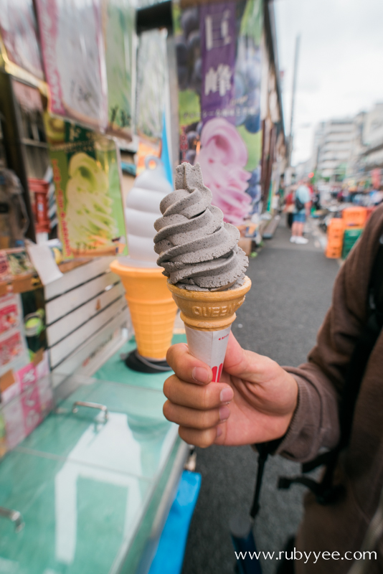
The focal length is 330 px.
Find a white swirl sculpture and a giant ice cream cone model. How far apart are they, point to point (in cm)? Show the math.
White swirl sculpture: pixel (145, 212), depth ≈ 76.1 cm
Giant ice cream cone model: pixel (147, 271), depth ≈ 73.8 cm
Offset across the image ≈ 14.0 cm
Depth offset = 76.1 - 73.8 = 2.3 cm
Straight-line distance = √(offset across the image² + depth offset²) = √(14.0² + 2.3²) = 14.2 cm
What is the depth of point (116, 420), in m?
0.75
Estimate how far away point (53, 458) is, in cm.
69.5
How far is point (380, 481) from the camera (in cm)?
46.6
